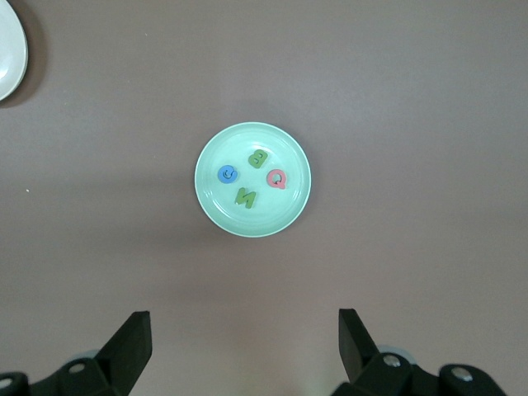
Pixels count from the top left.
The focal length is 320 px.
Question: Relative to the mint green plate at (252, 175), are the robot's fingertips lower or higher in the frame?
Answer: lower

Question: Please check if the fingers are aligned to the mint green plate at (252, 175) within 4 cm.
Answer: nope

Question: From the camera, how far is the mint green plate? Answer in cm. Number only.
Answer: 56.5

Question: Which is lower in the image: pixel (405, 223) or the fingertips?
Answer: the fingertips

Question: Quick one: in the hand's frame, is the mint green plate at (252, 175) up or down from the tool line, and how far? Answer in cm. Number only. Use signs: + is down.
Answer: -5.5

